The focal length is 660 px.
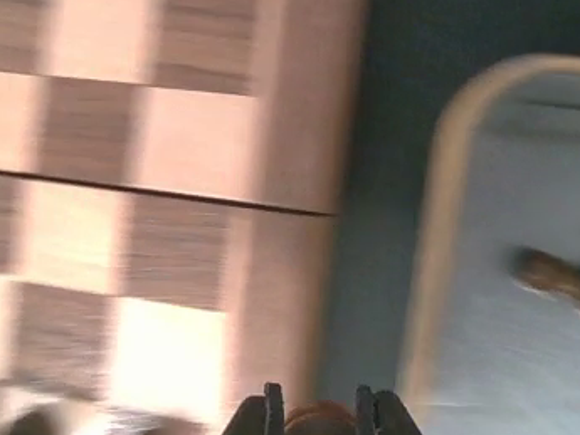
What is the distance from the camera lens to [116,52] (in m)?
0.178

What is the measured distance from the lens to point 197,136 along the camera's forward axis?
0.174 meters

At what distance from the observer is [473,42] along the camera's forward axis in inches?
7.23

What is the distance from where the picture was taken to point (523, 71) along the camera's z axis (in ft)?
0.438

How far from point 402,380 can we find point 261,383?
4.3cm

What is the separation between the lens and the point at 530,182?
0.586 feet

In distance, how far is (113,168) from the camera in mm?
179

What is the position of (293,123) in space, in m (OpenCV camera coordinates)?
(0.001, -0.024, 0.169)

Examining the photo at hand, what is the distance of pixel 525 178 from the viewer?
179mm

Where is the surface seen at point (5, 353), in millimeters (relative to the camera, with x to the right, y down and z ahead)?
(-80, 38, 186)

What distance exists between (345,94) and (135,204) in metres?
0.063

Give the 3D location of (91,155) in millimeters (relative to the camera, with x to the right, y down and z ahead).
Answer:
(-54, -17, 180)

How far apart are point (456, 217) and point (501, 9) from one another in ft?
0.197

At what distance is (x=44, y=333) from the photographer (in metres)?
0.184

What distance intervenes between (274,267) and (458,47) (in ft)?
0.266

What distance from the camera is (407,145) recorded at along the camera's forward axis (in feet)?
0.615

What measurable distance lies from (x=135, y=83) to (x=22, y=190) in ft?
0.145

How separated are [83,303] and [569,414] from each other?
136 mm
